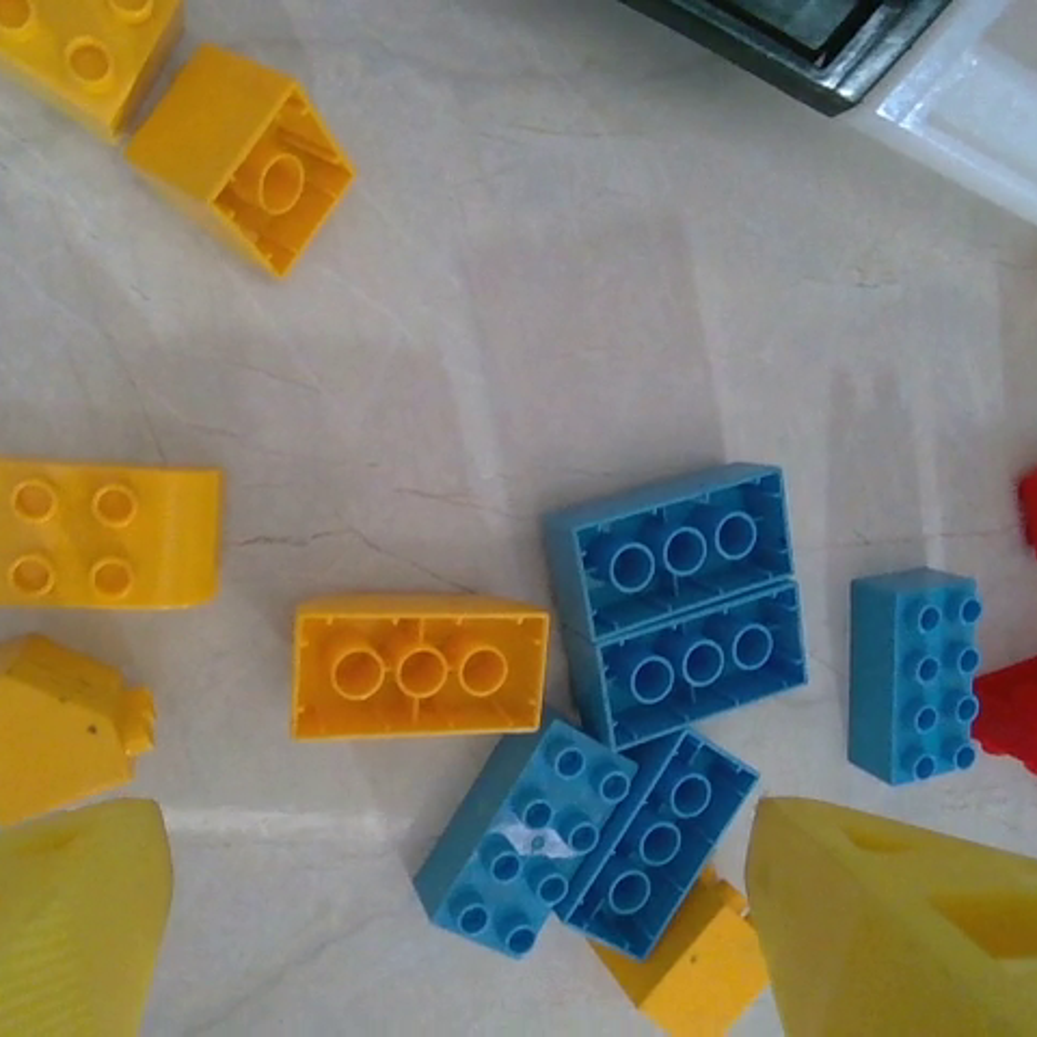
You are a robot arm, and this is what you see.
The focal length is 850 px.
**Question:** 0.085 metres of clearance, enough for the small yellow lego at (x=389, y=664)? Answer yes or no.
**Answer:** yes

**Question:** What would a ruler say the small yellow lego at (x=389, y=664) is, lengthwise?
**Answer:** about 0.062 metres

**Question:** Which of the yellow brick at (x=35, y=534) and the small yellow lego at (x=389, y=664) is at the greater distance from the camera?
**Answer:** the small yellow lego

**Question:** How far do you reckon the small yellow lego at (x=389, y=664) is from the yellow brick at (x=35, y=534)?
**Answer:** about 0.085 metres

